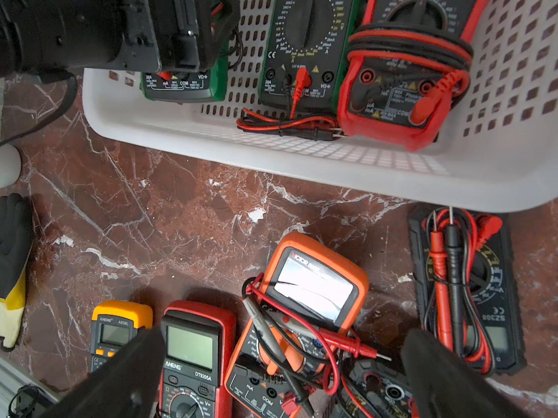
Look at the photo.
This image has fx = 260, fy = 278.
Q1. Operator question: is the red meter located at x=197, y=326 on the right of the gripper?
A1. nope

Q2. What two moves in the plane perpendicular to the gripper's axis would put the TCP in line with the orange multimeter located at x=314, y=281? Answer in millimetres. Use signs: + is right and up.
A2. [+26, -68]

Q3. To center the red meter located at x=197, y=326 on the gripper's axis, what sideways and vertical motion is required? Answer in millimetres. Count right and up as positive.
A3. [-92, -153]

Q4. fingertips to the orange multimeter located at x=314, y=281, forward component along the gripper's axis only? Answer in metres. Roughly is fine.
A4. 0.10

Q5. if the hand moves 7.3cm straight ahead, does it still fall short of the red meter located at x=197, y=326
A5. yep

